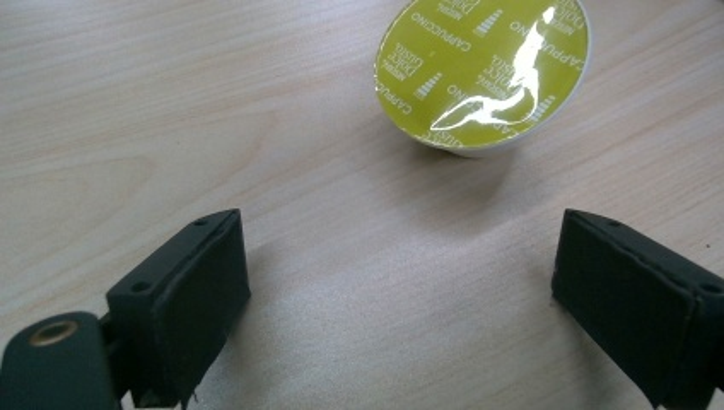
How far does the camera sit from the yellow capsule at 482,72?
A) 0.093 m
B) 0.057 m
A
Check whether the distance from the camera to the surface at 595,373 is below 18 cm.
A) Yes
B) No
A
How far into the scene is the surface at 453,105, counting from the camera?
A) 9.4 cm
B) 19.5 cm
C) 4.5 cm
A
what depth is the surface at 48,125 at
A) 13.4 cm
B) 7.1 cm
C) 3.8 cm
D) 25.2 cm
A
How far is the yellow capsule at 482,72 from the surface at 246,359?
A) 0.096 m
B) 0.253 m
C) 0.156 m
A
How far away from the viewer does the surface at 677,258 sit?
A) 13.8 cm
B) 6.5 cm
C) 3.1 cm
B
